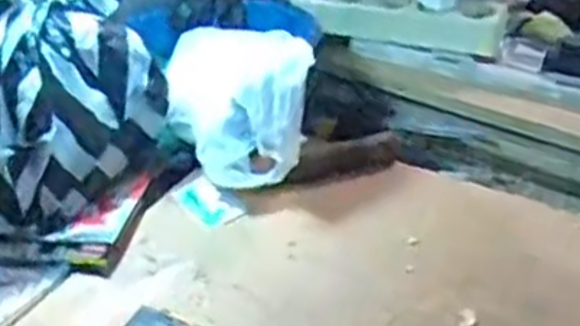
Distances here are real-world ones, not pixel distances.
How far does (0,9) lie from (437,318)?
0.462 m

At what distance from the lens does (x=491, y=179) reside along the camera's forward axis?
887 millimetres

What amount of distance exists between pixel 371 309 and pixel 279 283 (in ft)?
0.276

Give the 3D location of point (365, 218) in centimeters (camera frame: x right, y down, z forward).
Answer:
(6.7, 4.9, 78.9)

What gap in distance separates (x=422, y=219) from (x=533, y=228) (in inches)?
3.66

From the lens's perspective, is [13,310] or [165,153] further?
[165,153]

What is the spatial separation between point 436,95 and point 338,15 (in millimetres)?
139

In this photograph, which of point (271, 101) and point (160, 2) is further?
point (160, 2)

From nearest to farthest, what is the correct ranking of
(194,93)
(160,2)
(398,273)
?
(398,273), (194,93), (160,2)

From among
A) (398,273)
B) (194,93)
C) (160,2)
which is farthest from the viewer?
(160,2)

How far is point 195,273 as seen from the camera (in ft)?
2.476

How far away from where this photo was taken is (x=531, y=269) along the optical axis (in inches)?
28.33

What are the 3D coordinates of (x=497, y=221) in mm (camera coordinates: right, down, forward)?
(178, 50, 771)

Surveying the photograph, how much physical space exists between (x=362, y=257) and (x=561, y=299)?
0.537ft

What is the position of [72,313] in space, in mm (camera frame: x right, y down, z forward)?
(-176, 122, 721)

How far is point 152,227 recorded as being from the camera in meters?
0.815

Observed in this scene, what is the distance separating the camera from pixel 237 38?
0.877 meters

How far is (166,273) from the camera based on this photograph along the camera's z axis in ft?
2.477

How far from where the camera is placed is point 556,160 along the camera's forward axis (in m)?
0.860

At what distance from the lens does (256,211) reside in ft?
2.673

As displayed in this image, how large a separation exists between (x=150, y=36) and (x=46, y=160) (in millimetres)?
244

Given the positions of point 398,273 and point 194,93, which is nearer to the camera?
point 398,273

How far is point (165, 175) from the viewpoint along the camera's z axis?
2.976ft
